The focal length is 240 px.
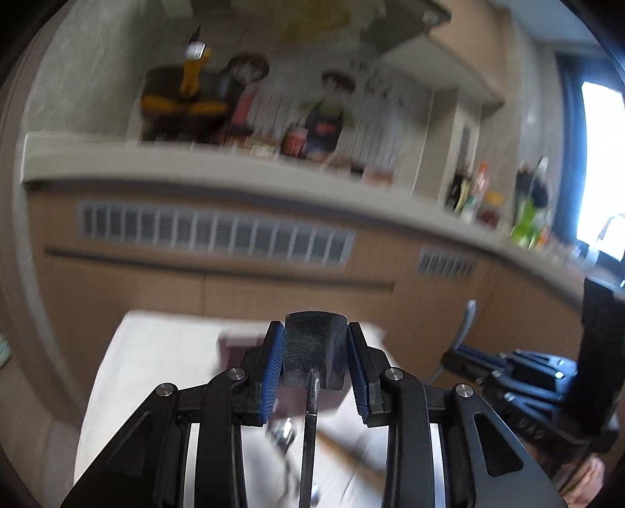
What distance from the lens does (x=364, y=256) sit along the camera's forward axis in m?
0.519

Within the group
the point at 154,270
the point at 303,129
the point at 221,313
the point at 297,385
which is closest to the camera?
the point at 297,385

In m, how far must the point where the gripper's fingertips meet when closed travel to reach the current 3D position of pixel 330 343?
0.019

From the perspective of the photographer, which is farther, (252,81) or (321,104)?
(321,104)

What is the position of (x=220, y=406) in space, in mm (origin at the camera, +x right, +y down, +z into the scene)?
(-29, 45, 62)

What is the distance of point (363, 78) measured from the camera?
0.834m

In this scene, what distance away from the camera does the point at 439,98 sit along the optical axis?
0.893 m

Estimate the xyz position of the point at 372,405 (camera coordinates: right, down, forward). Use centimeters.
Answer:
(2.0, 4.8, 7.0)

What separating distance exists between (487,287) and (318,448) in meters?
0.751

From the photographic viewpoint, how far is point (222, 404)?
6.3cm

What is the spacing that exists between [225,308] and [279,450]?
1.007 ft

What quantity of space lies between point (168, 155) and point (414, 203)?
482mm

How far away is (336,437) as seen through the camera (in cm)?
28.4

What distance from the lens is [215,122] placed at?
51.0 cm

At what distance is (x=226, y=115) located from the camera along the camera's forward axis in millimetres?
527

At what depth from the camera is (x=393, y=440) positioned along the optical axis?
0.053m

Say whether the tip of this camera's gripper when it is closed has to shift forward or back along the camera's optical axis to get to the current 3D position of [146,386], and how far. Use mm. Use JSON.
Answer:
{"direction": "forward", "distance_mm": 135}

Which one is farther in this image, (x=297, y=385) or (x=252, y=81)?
(x=252, y=81)

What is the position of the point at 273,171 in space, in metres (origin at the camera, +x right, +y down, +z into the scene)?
(-0.066, -0.153, 0.373)

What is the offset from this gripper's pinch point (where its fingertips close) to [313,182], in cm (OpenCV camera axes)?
(0.1, -17.6, 27.0)

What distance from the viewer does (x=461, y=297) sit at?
0.700 m

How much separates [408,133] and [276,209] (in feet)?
3.130

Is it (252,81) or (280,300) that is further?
(252,81)

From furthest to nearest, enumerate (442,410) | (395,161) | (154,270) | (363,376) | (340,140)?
(395,161) > (340,140) > (154,270) > (363,376) > (442,410)

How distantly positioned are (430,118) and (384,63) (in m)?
0.373

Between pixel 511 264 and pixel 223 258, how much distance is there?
83.5cm

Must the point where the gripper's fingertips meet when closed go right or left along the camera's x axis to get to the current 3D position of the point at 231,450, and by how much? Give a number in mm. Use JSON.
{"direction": "left", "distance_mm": 21}
